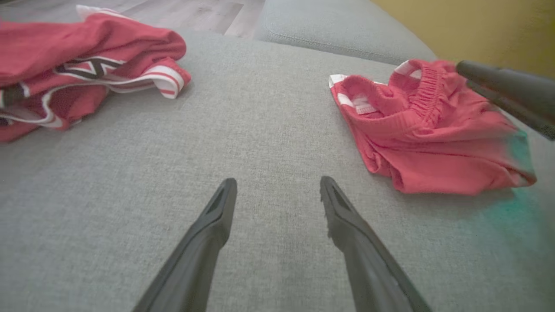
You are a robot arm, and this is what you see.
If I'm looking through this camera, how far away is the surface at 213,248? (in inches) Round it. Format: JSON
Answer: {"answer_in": 3}
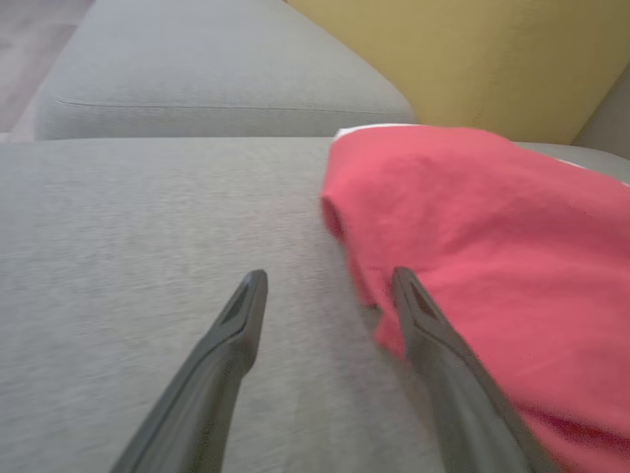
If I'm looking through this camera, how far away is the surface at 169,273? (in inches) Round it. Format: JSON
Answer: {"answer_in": 6}
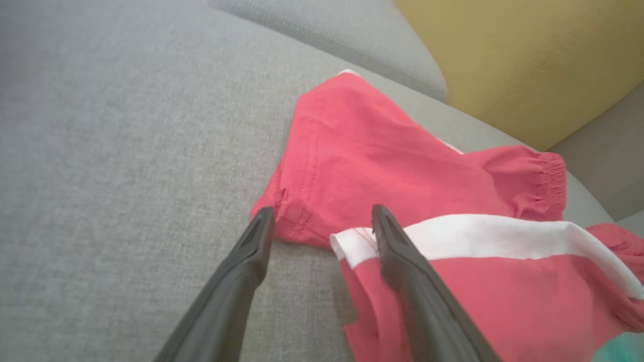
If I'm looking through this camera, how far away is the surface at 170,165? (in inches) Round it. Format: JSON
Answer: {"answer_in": 5}
